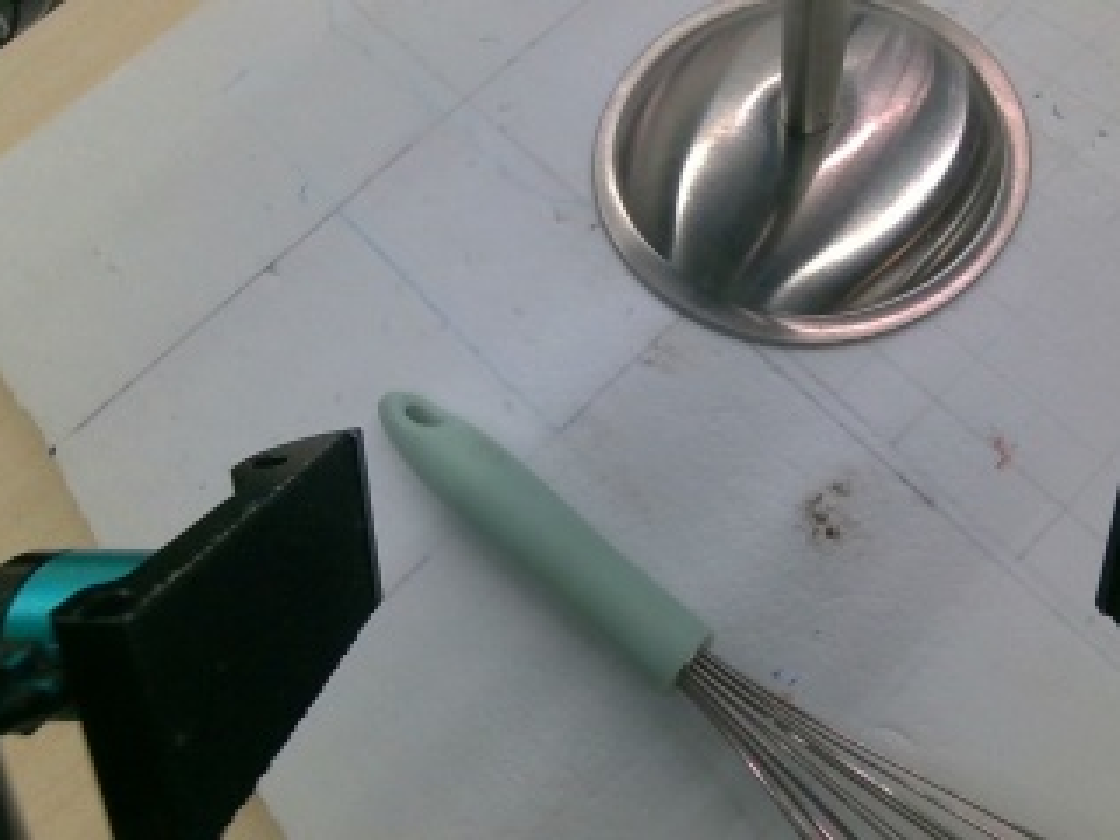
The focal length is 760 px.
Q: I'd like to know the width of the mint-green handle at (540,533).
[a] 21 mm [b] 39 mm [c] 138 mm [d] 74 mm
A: a
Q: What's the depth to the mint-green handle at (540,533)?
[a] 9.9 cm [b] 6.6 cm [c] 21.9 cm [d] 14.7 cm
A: c
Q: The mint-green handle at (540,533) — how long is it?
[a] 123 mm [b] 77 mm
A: a
